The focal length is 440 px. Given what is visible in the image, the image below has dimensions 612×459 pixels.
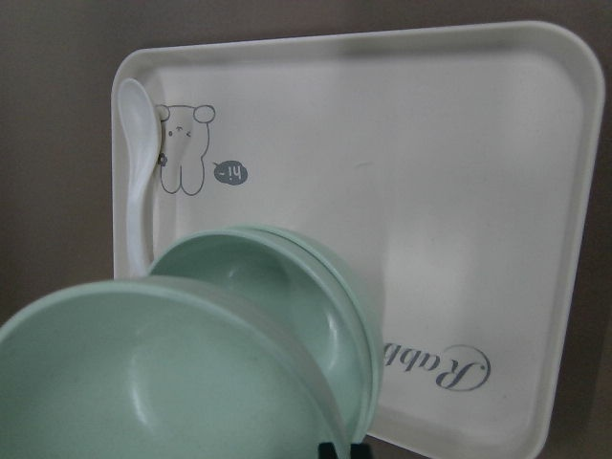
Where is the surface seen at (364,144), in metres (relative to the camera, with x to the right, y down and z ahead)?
(0.032, -0.046, 0.246)

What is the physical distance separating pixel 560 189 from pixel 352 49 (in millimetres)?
127

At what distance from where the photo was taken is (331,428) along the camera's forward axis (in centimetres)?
15.2

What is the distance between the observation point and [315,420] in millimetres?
179

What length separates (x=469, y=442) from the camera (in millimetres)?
237

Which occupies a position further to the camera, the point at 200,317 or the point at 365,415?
the point at 365,415

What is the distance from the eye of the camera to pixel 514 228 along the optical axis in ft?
0.703

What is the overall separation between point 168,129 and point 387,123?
0.532 ft

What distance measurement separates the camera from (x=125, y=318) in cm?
18.9

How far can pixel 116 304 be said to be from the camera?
181mm

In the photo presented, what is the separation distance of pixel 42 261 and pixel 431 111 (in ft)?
1.239

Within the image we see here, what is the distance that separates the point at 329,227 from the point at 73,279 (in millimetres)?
264

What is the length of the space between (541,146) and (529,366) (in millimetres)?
107

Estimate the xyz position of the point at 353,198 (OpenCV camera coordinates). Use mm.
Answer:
(26, -17, 253)

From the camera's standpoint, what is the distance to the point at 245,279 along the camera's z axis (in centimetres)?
26.0

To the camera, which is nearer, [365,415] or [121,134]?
[365,415]

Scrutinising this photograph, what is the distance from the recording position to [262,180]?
0.926ft

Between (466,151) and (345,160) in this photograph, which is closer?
(466,151)

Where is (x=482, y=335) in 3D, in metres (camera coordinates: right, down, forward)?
(0.090, 0.055, 0.228)

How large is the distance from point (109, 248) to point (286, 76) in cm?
21.1

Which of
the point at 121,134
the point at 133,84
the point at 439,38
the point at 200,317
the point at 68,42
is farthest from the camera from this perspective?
the point at 68,42

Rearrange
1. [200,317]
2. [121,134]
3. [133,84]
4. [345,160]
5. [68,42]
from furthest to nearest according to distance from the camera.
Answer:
[68,42] > [121,134] > [133,84] > [345,160] > [200,317]

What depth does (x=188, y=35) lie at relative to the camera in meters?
0.298
